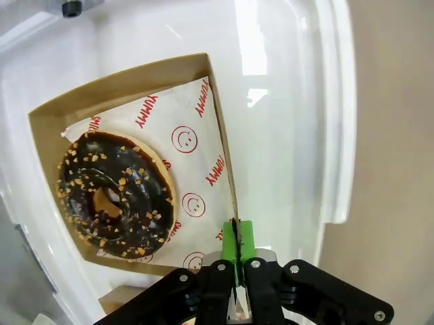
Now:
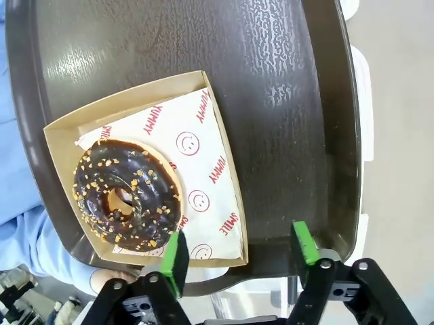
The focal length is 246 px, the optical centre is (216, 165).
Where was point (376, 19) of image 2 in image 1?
out of view
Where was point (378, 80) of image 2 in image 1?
[366, 40]
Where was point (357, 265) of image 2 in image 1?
on the gripper
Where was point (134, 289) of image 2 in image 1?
on the gripper
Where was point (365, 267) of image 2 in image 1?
on the gripper
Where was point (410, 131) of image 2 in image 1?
[424, 152]
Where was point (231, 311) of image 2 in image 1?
out of view
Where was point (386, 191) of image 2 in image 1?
[365, 262]
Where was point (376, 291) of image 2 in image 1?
on the gripper
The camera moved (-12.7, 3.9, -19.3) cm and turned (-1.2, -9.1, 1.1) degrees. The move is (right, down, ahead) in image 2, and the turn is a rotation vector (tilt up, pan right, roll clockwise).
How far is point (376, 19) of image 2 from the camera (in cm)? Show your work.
Match in image 1: out of view, so can't triangulate
Estimated depth ≈ 27.2 cm
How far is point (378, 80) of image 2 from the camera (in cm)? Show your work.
Match in image 1: (366, 40)
Lens distortion: too large to triangulate
Estimated depth ≈ 30.6 cm
